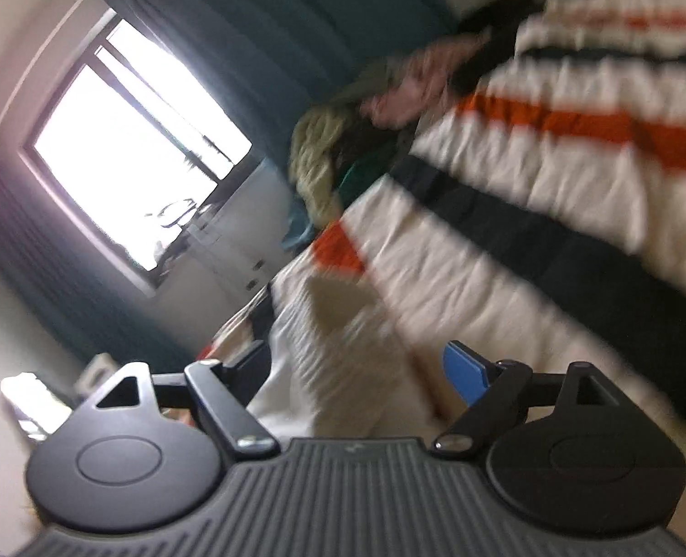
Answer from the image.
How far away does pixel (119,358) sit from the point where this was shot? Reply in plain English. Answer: The estimated depth of pixel (119,358) from the camera is 1.84 m.
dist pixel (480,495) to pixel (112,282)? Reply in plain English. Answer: A string stretched from pixel (480,495) to pixel (112,282) would measure 2.24 m.
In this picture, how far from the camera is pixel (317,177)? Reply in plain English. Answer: Looking through the camera, pixel (317,177) is about 1.37 m away.
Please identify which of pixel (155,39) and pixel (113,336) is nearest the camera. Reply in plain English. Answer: Of pixel (113,336) and pixel (155,39), the one nearer the lens is pixel (155,39).
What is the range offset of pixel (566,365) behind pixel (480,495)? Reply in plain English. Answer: From the camera, pixel (566,365) is more distant than pixel (480,495) by 0.15 m.
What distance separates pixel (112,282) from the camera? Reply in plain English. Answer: Relative to the camera, pixel (112,282) sits at a depth of 1.76 m.
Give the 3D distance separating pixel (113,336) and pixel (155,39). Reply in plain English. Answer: As the crow flies, pixel (113,336) to pixel (155,39) is 1.78 m.
